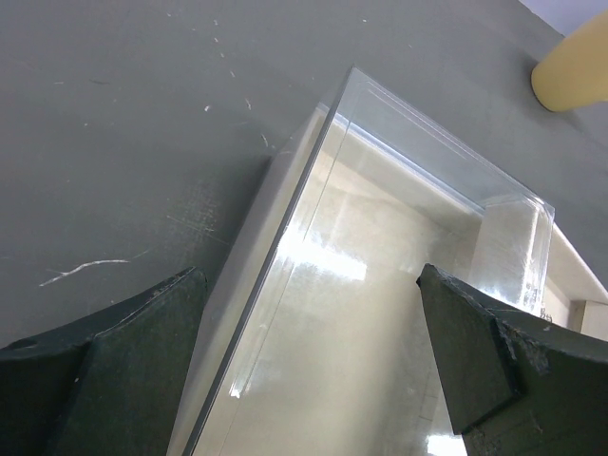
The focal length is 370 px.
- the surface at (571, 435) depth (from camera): 6.5 cm
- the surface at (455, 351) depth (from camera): 11.2 cm
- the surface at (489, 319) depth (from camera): 9.1 cm
